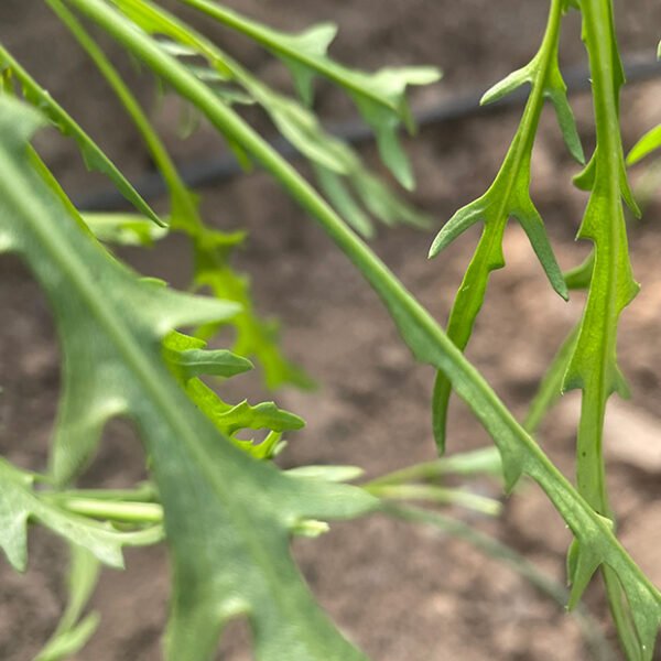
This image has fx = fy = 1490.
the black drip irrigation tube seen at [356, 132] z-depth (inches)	33
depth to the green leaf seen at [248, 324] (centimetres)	58
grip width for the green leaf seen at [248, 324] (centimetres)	2
